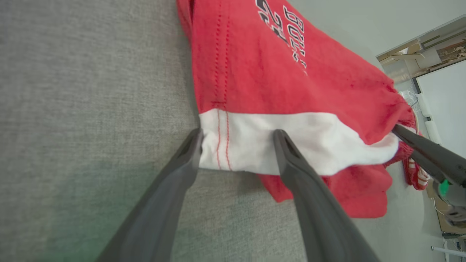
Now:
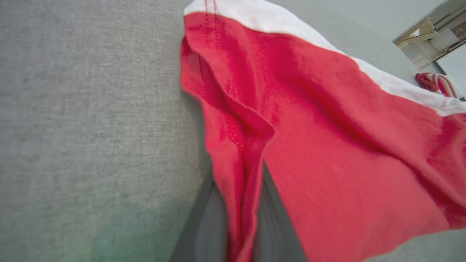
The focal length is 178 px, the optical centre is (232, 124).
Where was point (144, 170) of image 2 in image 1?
[75, 212]
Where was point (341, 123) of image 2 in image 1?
hidden
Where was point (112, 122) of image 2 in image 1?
[44, 157]
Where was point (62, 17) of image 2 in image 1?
out of view
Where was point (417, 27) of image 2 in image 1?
[406, 46]
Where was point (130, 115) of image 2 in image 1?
[66, 149]
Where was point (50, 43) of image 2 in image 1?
out of view
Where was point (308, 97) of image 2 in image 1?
hidden
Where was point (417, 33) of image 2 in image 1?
[405, 52]
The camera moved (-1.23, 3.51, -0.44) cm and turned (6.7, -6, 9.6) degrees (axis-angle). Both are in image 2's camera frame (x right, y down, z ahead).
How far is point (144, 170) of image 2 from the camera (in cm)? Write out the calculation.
Same point in image 1: (75, 212)
Lens distortion: too large to triangulate
Depth ≈ 7.6 cm
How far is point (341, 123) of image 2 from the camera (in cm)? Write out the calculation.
Same point in image 1: hidden, so can't triangulate
Depth ≈ 12.4 cm
